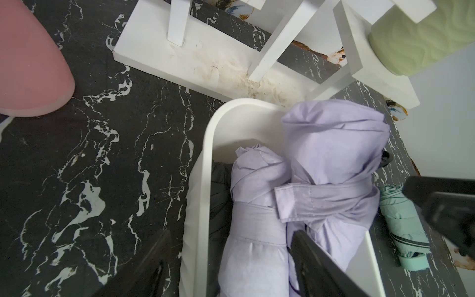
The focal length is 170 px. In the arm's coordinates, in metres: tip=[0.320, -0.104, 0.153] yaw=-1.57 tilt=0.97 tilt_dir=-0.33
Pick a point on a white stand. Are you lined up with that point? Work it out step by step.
White stand: at (302, 11)
Where the gripper would land if lowered straight down: (185, 231)
Error right in the image ≈ 0.097 m
Error up in the image ≈ 0.250 m
Image right, in the arm's axes = (cos(yaw), sin(yaw)) = (cos(-1.57), sin(-1.57)) = (0.001, -1.000)
Image up, in the arm's axes = (-sin(yaw), cos(yaw)) = (1.000, 0.001)
Move = error right · image right + error up · image up = 0.097 · (0.001, -1.000) + 0.250 · (1.000, 0.001) = (0.250, -0.097) m
New position = tip + move = (0.320, -0.104) + (0.250, -0.097) = (0.570, -0.201) m
Length of the move = √(0.250² + (-0.097)²) = 0.268 m
Lined up (within 0.02 m)? 0.268 ≥ 0.02, so no
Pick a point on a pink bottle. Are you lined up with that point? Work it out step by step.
Pink bottle: at (37, 81)
Where the gripper would land if lowered straight down: (185, 231)
Error right in the image ≈ -0.164 m
Error up in the image ≈ 0.125 m
Image right, in the arm's axes = (cos(yaw), sin(yaw)) = (cos(-1.57), sin(-1.57)) = (0.001, -1.000)
Image up, in the arm's axes = (-sin(yaw), cos(yaw)) = (1.000, 0.001)
Move = error right · image right + error up · image up = -0.164 · (0.001, -1.000) + 0.125 · (1.000, 0.001) = (0.125, 0.164) m
New position = tip + move = (0.320, -0.104) + (0.125, 0.164) = (0.445, 0.060) m
Length of the move = √(0.125² + 0.164²) = 0.206 m
Lined up (within 0.02 m)? 0.206 ≥ 0.02, so no
